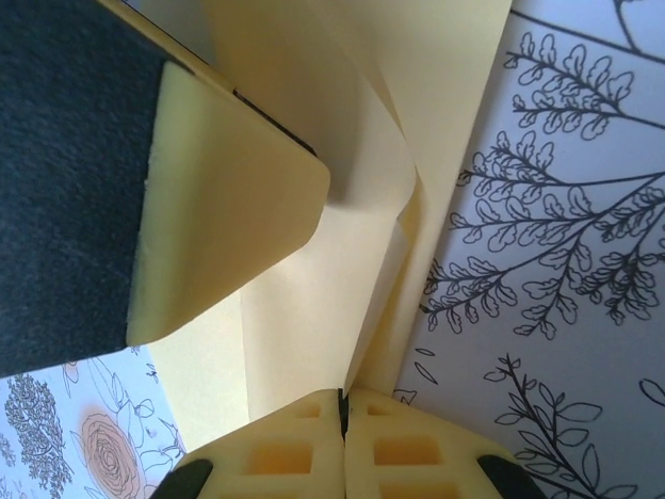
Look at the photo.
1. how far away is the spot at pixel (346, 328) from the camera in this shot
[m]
That's 0.09 m.
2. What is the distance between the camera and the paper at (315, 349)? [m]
The camera is 0.10 m from the paper at (315, 349).
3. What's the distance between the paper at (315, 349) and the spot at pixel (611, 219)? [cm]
6 cm or so.
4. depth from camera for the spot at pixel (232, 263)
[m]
About 0.06 m from the camera.
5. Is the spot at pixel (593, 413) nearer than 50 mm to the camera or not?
No
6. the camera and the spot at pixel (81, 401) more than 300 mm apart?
No
